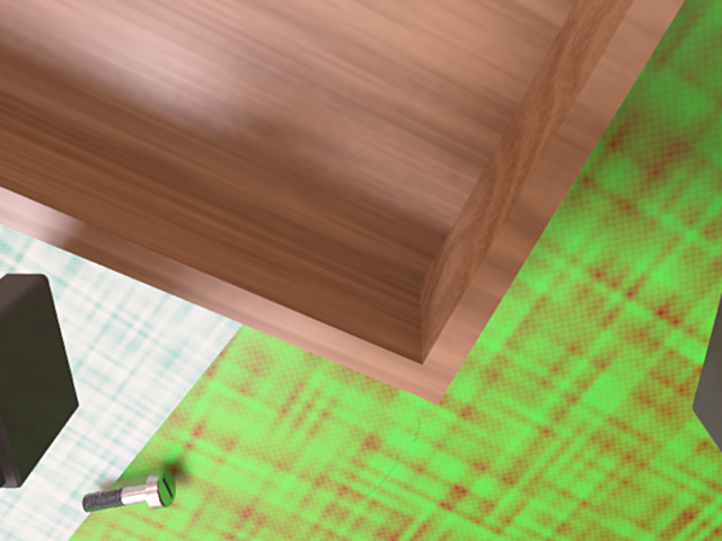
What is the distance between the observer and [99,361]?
0.528 ft

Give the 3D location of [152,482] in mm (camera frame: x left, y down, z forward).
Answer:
(53, 54, 166)

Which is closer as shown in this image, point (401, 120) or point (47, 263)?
point (401, 120)

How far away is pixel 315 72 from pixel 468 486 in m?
0.113

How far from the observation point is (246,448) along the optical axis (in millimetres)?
170

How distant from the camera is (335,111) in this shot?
0.424 ft

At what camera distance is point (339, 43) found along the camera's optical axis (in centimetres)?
12.4

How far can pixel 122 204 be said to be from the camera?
117 millimetres

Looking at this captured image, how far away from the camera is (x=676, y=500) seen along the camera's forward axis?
0.550 feet

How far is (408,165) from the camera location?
13.2cm

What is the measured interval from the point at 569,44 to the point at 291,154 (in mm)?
58

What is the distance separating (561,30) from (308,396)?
102 mm

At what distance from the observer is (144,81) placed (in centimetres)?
13.0

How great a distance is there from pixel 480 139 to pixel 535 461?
8.8 cm

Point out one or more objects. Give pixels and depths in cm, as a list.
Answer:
- bolt [138, 493]: 16.9 cm

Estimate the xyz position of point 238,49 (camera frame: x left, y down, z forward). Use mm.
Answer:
(24, -43, 126)

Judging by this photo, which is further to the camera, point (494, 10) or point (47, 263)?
point (47, 263)
